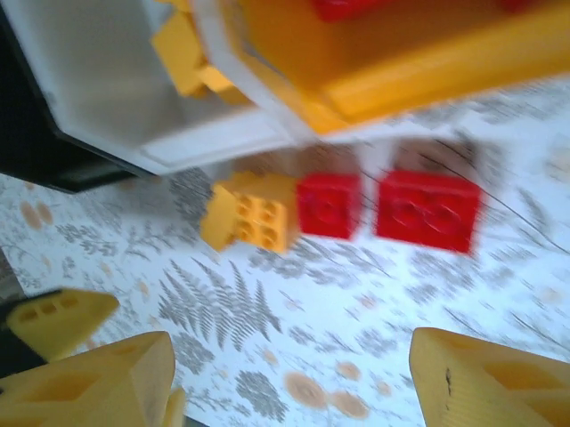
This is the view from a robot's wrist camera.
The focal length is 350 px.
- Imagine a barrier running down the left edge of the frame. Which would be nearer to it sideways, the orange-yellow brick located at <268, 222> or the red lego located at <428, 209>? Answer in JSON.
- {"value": "the orange-yellow brick"}
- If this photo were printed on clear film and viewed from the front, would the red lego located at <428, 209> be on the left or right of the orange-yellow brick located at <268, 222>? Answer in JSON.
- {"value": "right"}
